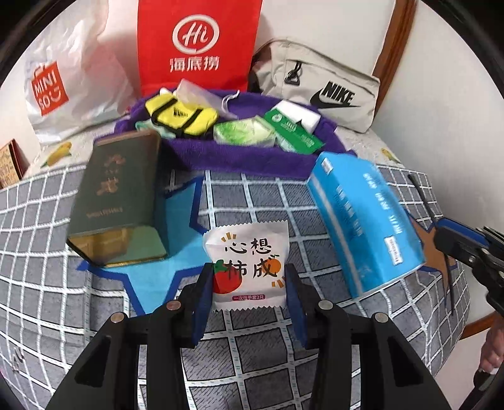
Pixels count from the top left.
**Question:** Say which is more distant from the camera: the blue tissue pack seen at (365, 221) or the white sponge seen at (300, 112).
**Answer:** The white sponge.

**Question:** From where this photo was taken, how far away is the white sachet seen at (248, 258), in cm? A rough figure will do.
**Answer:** Approx. 12 cm.

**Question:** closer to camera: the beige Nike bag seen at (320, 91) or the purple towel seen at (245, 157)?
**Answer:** The purple towel.

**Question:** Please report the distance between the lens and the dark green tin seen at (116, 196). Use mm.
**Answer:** Approx. 117 mm.

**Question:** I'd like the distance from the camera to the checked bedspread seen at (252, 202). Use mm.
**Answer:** Approx. 213 mm.

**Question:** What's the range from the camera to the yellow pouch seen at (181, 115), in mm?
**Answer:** Approx. 240 mm.

